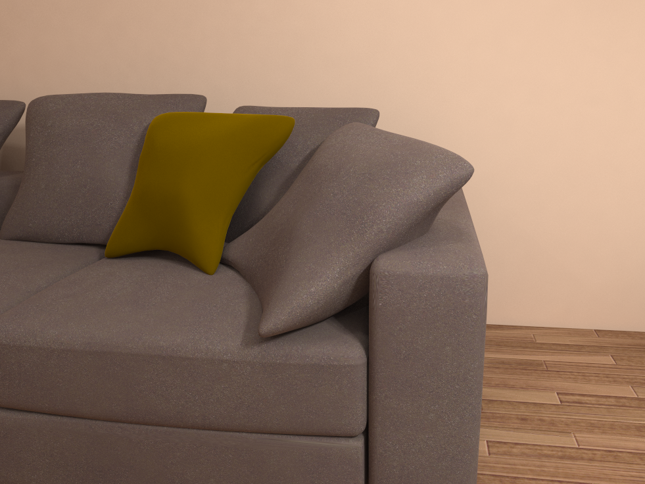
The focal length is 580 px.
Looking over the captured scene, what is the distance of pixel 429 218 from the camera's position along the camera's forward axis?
1.45 m

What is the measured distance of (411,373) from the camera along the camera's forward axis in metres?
1.34

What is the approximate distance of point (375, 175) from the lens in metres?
1.40

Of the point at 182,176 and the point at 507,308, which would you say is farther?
the point at 507,308

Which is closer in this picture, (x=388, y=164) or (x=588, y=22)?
(x=388, y=164)

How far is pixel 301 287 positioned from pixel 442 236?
0.40 metres

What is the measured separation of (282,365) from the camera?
138 centimetres

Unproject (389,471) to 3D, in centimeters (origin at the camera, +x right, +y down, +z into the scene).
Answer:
(16, 56, 142)

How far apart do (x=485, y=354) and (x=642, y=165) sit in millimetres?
1050

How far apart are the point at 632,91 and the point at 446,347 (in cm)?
172

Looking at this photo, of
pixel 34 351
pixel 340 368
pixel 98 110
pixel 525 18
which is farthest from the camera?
pixel 525 18

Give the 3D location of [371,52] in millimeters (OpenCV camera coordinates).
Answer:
(215, -829, 2542)

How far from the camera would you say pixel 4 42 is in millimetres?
2815

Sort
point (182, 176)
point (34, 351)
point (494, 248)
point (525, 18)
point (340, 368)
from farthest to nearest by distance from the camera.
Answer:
point (494, 248) > point (525, 18) > point (182, 176) > point (34, 351) > point (340, 368)

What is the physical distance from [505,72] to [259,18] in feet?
3.60

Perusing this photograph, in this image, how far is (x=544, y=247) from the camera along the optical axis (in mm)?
2644

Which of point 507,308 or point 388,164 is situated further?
point 507,308

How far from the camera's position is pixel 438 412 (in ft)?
4.44

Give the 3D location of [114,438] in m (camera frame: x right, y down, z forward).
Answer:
(-0.55, 0.51, 1.53)

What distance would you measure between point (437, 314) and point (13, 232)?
5.80 ft

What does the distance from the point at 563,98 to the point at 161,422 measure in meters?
2.03

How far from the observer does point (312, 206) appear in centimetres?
147

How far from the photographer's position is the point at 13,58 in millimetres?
2830
